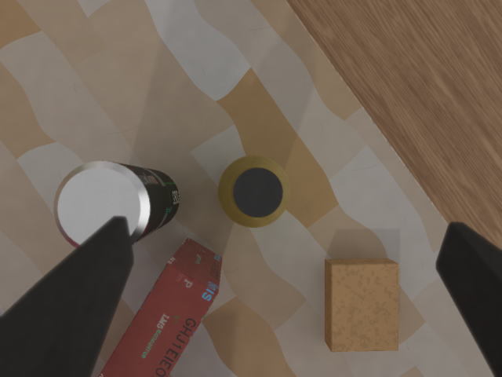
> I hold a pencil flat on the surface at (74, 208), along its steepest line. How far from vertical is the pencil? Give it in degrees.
90 degrees
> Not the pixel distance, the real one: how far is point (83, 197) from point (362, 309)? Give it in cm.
24.4 centimeters
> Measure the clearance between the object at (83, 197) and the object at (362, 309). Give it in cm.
14.1 centimeters
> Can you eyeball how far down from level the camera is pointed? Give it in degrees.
87 degrees
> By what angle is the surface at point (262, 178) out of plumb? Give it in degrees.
90 degrees
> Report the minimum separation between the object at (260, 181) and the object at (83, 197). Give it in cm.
3.7 centimeters
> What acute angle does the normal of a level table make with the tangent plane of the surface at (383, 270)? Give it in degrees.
90 degrees
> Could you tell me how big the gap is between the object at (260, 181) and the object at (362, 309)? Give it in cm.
7.0 centimeters
